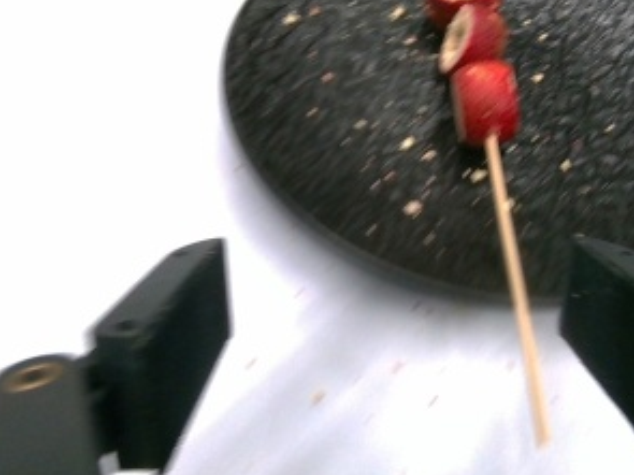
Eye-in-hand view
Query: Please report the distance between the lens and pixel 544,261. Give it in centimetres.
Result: Its depth is about 15 centimeters.
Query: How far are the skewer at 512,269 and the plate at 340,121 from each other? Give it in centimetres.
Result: I'd say 9 centimeters.
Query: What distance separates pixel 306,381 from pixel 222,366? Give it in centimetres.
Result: Close to 3 centimeters.
